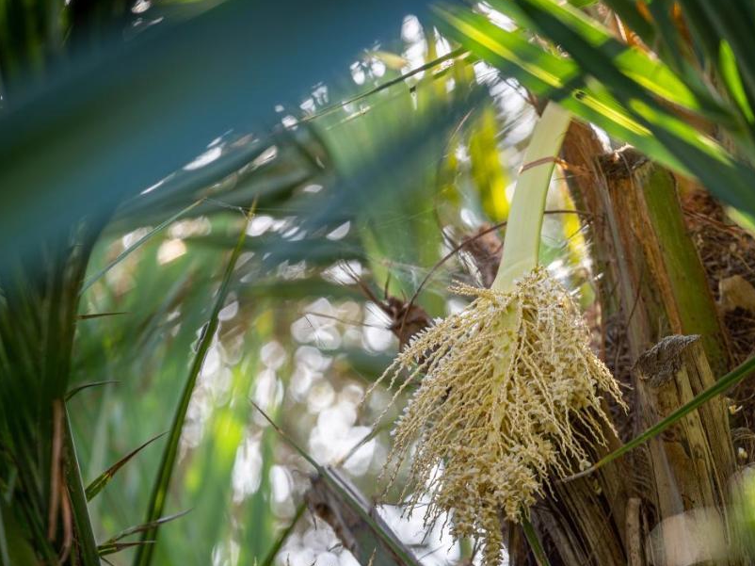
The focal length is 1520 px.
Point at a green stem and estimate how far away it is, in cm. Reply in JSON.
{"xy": [530, 197], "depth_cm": 235.5}
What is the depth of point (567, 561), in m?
2.35
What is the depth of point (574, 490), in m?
2.35
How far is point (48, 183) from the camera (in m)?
1.17
